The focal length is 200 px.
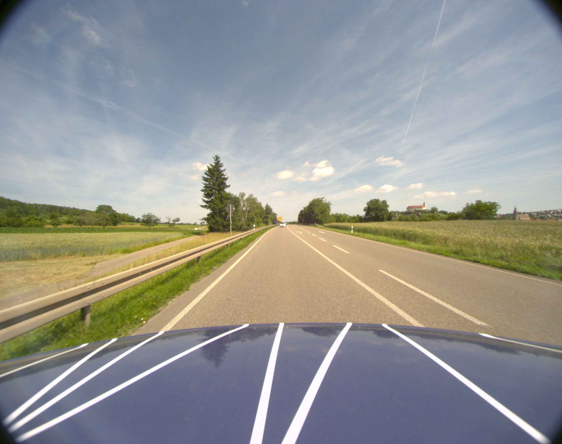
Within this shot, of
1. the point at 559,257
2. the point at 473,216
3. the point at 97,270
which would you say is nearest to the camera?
the point at 559,257

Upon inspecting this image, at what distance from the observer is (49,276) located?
13613 millimetres

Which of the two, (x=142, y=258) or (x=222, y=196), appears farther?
(x=222, y=196)

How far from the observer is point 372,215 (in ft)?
220

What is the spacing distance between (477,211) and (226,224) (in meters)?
76.3

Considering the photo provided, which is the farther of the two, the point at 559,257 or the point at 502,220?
the point at 502,220

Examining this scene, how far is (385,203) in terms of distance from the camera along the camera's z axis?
224 ft

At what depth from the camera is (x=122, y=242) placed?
23.1 metres

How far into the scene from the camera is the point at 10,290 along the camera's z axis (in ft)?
36.8

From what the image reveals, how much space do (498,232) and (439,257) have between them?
1183cm

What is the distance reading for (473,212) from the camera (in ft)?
217

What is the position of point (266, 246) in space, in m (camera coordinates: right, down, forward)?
(-0.97, 1.66, 13.66)

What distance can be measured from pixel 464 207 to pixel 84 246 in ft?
332

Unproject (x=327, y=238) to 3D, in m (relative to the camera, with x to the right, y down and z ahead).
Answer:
(4.46, 1.56, 19.10)

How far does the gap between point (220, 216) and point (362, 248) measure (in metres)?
40.3

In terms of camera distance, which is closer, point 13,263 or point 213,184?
point 13,263

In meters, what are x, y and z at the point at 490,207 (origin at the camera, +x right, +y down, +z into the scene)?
(66.83, -4.77, 63.50)

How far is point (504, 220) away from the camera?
34.3 meters

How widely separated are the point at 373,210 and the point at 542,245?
6030 centimetres

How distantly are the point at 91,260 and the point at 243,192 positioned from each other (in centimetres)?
4512

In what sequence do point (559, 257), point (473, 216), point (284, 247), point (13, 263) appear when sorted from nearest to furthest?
point (559, 257)
point (284, 247)
point (13, 263)
point (473, 216)

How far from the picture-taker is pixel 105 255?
70.8ft

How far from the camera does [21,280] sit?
12.8m
